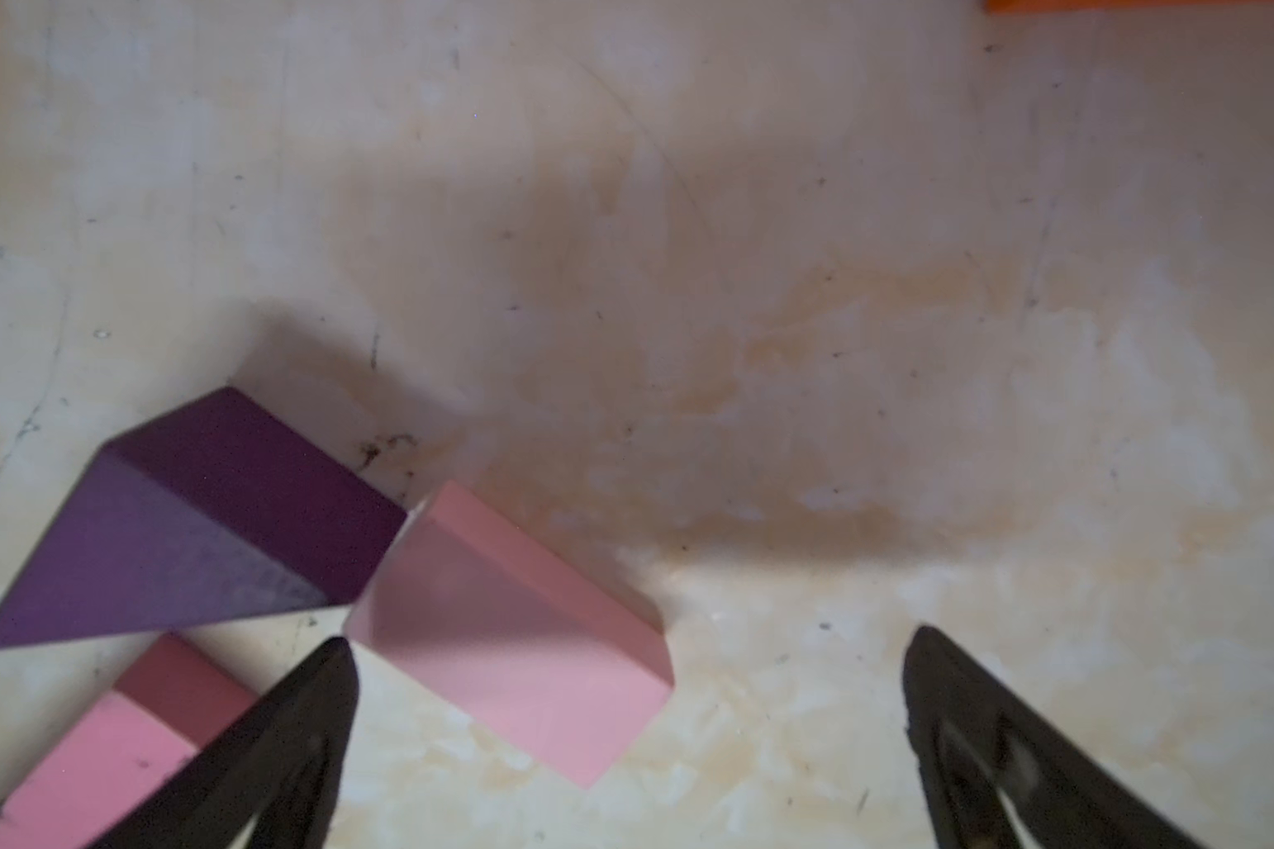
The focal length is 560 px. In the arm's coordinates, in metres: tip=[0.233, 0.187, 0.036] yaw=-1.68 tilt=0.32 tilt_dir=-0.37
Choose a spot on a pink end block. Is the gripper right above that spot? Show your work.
Pink end block: pixel (475, 609)
Where the gripper would land: (611, 621)
Offset right in the picture ≈ -0.026 m
Offset up in the picture ≈ 0.006 m
Picture right, in the arm's axes = (cos(yaw), sin(yaw)) = (cos(-1.68), sin(-1.68)) = (-0.109, -0.994)
Picture up, in the arm's axes = (-sin(yaw), cos(yaw)) = (0.994, -0.109)
Move = offset right × picture right + offset up × picture up = -0.026 × (-0.109, -0.994) + 0.006 × (0.994, -0.109) = (0.009, 0.025) m
New position = tip + move = (0.233, 0.187) + (0.009, 0.025) = (0.242, 0.212) m
Length of the move = √(0.009² + 0.025²) = 0.027 m
Lined up (within 0.02 m)? 0.027 ≥ 0.02, so no
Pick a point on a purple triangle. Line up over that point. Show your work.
Purple triangle: pixel (211, 523)
Where the gripper would land: (611, 621)
Offset right in the picture ≈ -0.062 m
Offset up in the picture ≈ 0.028 m
Picture right, in the arm's axes = (cos(yaw), sin(yaw)) = (cos(-1.68), sin(-1.68)) = (-0.109, -0.994)
Picture up, in the arm's axes = (-sin(yaw), cos(yaw)) = (0.994, -0.109)
Move = offset right × picture right + offset up × picture up = -0.062 × (-0.109, -0.994) + 0.028 × (0.994, -0.109) = (0.035, 0.059) m
New position = tip + move = (0.233, 0.187) + (0.035, 0.059) = (0.268, 0.246) m
Length of the move = √(0.035² + 0.059²) = 0.069 m
Already lined up (within 0.02 m)? 0.069 ≥ 0.02, so no
